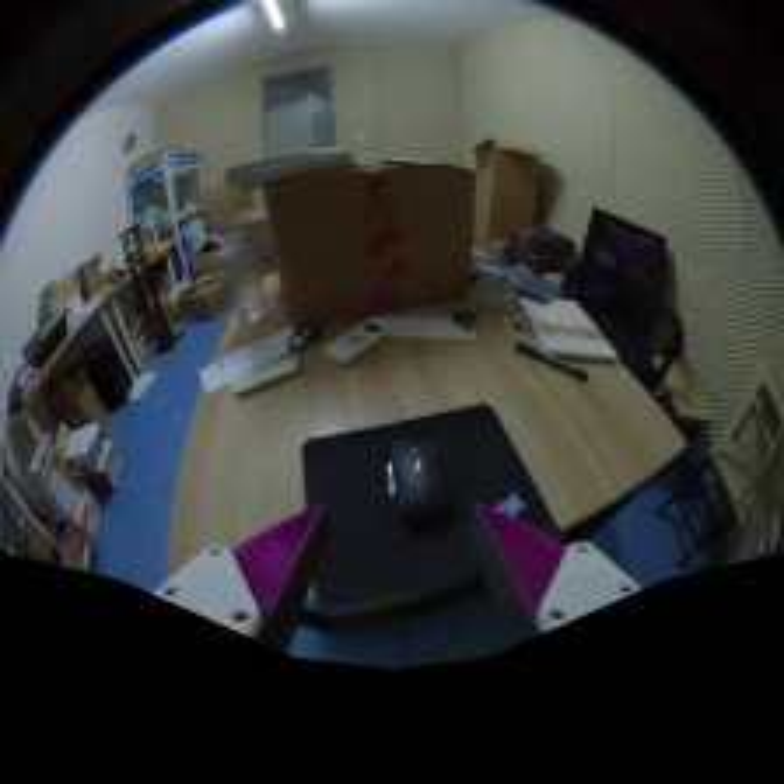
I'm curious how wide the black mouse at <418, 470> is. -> 57 mm
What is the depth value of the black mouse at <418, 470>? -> 300 mm
